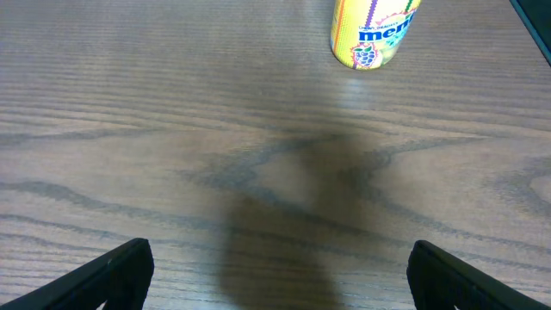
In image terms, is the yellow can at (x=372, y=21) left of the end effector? Nope
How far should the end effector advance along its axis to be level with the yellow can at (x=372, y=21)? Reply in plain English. The along-axis distance from the fingertips to the yellow can at (x=372, y=21) works out to 136 millimetres.
